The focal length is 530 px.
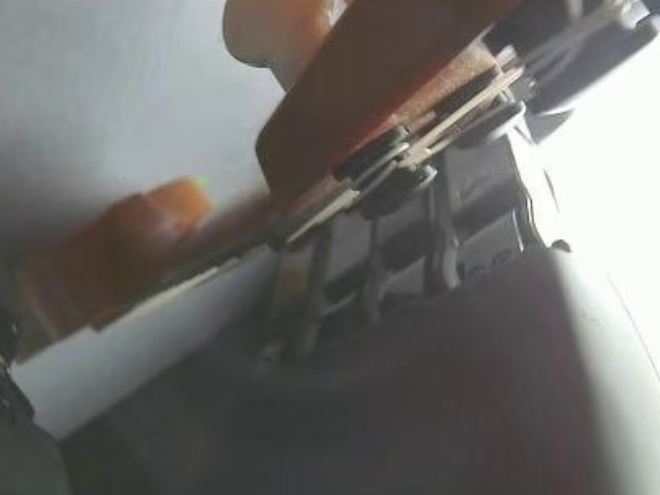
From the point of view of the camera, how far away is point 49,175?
0.23m

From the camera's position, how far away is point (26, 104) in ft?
0.61

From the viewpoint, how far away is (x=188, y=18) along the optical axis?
21.3cm

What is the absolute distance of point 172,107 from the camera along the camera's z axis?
0.25 meters

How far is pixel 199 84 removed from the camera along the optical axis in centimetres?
25.6

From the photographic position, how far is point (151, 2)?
0.19 metres

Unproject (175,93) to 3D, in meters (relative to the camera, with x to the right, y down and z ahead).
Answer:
(-0.072, -0.072, 0.247)

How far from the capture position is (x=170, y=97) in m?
0.25

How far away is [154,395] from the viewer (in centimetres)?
67.1

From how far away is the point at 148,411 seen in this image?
2.160 ft

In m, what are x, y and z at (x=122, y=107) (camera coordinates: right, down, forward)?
(-0.090, -0.060, 0.227)

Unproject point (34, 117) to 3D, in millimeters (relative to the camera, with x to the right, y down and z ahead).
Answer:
(-110, -49, 194)

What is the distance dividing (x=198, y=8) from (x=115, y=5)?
39mm
